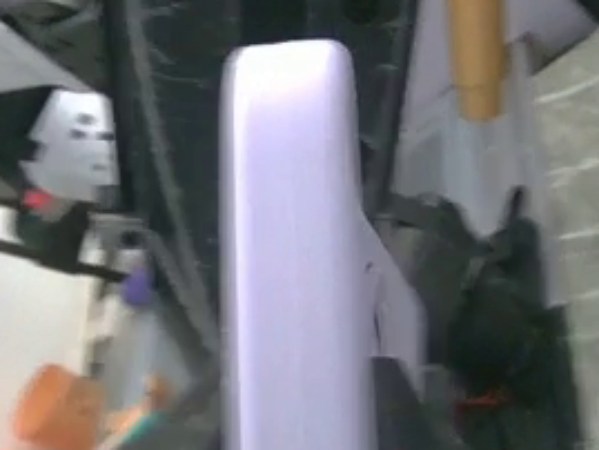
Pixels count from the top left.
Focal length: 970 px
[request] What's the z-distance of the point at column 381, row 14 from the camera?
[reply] 20.0 cm
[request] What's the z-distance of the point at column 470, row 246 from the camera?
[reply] 55.3 cm
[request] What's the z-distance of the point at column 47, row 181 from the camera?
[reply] 56.6 cm
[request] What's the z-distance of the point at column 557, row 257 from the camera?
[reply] 64.4 cm
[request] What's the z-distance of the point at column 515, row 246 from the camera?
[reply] 66.0 cm
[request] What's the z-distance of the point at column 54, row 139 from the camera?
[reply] 56.1 cm
